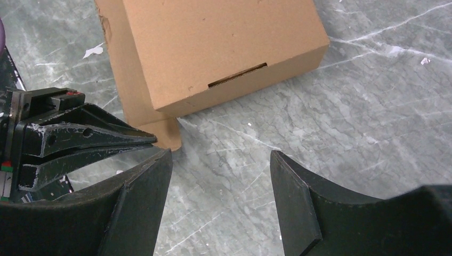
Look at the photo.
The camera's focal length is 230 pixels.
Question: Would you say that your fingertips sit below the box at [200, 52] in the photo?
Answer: Yes.

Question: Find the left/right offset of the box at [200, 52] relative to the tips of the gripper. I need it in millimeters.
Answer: Left: 25 mm.

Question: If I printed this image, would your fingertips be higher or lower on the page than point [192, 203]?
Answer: Higher.

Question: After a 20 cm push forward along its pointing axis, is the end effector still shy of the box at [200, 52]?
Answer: No.

